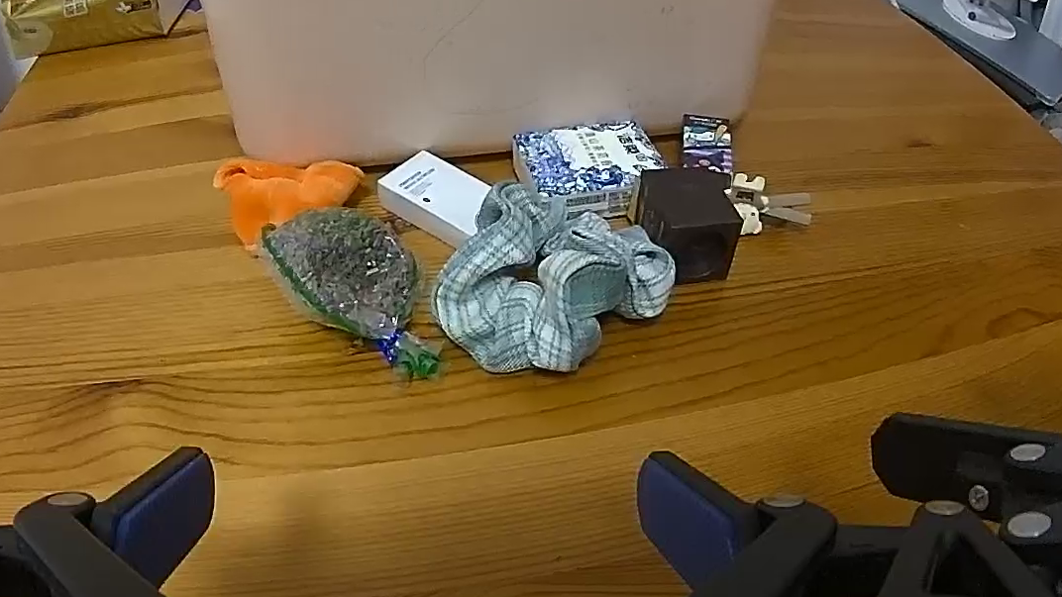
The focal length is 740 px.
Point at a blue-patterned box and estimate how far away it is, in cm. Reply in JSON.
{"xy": [588, 164], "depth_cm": 32.2}
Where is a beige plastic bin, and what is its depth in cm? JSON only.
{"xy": [390, 8], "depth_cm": 28.7}
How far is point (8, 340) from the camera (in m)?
0.287
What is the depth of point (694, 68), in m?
0.334
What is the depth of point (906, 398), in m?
0.247
